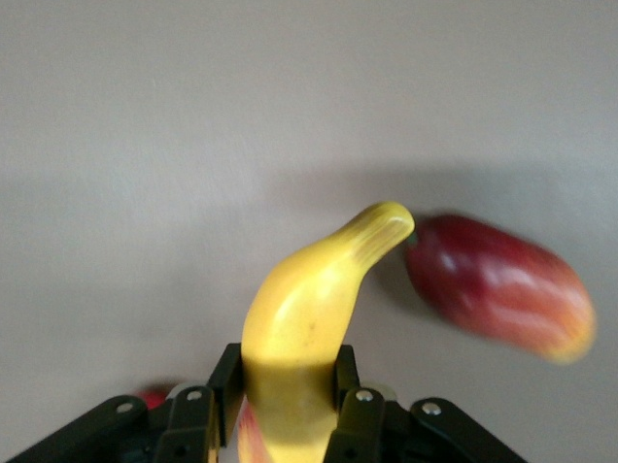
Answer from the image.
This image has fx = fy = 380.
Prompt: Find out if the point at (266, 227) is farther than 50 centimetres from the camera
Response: nope

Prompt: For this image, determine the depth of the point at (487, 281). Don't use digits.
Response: twenty centimetres

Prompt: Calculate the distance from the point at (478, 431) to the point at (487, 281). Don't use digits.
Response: twelve centimetres

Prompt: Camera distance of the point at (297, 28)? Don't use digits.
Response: twenty-four centimetres

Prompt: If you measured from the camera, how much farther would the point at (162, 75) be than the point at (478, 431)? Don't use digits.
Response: fifteen centimetres

